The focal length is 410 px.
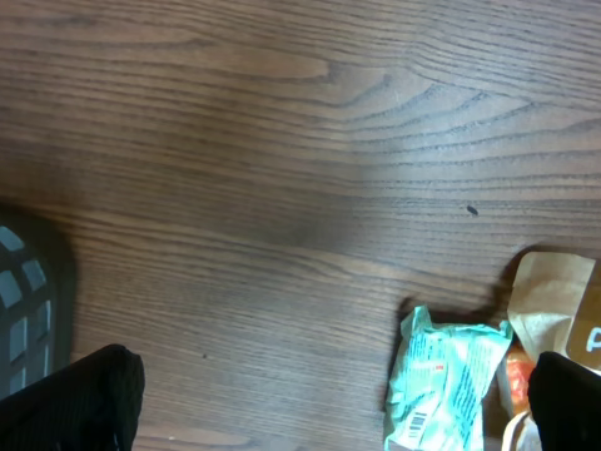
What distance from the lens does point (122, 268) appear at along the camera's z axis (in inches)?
11.74

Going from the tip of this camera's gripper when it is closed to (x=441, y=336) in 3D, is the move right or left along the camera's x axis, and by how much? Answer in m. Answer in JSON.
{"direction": "right", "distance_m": 0.084}

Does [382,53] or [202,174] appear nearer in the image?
[382,53]

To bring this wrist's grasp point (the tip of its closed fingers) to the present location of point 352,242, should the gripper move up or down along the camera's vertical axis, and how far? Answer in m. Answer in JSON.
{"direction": "up", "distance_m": 0.022}

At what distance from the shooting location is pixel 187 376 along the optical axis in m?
0.31

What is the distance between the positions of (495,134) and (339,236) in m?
0.12

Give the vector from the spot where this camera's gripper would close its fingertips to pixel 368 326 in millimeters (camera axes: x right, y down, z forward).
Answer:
(43, 39, 197)

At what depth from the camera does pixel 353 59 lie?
0.827 feet

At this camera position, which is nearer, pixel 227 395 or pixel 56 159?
pixel 56 159

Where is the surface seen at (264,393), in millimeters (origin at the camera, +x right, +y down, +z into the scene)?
(-27, 128, 312)

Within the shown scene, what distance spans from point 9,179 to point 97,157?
64 millimetres

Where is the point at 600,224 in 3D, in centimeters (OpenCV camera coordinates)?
(20.5, 0.0, 26.1)

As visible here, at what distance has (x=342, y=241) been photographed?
0.916ft

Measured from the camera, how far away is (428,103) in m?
0.25

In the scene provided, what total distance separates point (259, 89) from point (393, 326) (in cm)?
18.7

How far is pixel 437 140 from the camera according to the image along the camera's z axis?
0.26 metres

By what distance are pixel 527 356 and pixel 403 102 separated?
0.613ft

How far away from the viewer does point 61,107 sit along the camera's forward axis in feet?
0.90

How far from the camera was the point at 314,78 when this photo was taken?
0.26 meters

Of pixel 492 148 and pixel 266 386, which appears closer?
pixel 492 148

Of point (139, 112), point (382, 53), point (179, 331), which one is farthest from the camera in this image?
point (179, 331)

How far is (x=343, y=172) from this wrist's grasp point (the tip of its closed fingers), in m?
0.19

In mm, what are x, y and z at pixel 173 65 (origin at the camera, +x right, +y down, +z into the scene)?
(-80, -101, 263)

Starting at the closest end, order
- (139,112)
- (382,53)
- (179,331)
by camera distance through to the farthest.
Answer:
(382,53)
(139,112)
(179,331)

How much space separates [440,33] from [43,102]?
25.8 cm

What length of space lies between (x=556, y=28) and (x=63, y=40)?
0.31 meters

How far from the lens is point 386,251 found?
0.28m
